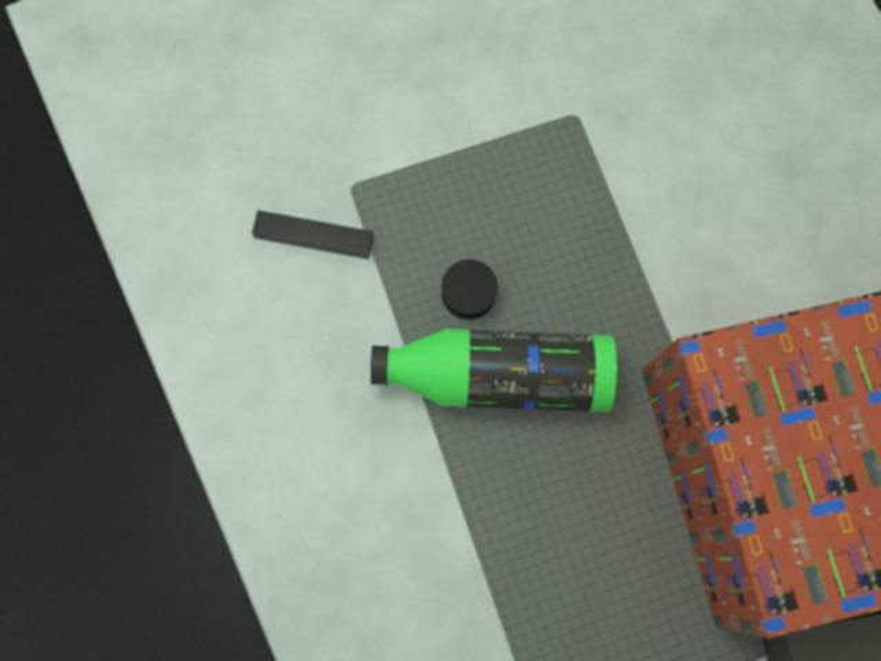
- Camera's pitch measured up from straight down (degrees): 14
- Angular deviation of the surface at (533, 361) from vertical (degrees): 87
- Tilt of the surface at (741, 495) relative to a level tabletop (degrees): 0
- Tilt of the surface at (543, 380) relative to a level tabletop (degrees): 26
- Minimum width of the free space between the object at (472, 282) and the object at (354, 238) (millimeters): 63
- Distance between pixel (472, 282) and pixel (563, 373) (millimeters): 108
